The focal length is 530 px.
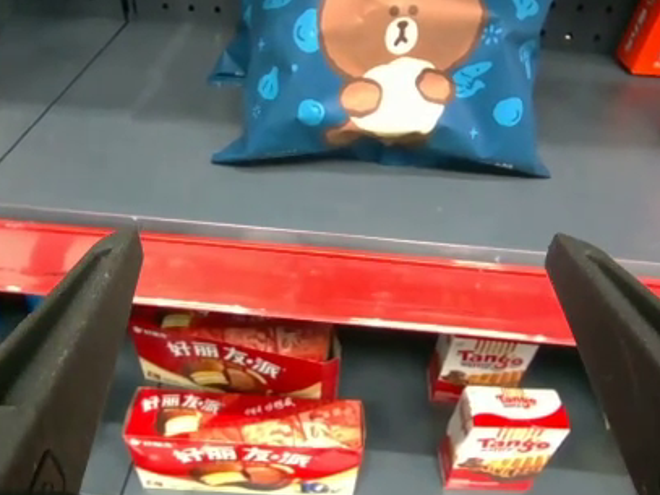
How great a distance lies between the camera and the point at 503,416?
0.517m

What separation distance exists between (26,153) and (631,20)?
48.7 centimetres

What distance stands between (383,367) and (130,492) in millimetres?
334

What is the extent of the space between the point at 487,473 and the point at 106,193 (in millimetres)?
485

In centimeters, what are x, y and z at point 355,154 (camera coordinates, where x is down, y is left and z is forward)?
(-5.6, -1.6, 32.7)

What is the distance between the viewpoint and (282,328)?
0.599m

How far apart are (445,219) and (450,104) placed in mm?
63

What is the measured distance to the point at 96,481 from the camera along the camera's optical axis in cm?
57.0

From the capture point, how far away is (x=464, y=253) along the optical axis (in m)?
0.283

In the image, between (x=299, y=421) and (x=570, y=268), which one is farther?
(x=299, y=421)

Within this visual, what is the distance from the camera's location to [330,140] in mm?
304

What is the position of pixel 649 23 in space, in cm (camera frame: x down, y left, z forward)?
(-18.1, -25.8, 43.9)

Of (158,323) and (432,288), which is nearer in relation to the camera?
(432,288)

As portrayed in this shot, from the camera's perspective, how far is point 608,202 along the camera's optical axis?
321 millimetres

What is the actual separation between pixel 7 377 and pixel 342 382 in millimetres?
616

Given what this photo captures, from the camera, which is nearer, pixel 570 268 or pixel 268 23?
pixel 570 268

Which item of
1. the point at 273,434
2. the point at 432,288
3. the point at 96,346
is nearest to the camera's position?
the point at 96,346

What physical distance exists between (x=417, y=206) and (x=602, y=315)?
0.678ft

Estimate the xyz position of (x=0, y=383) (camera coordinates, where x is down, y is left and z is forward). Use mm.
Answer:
(20, 49, 77)

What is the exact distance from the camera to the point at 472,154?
31.0cm

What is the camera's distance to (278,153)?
312mm

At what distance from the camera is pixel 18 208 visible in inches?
11.49

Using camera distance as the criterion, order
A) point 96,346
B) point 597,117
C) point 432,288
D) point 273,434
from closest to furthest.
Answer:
1. point 96,346
2. point 432,288
3. point 597,117
4. point 273,434
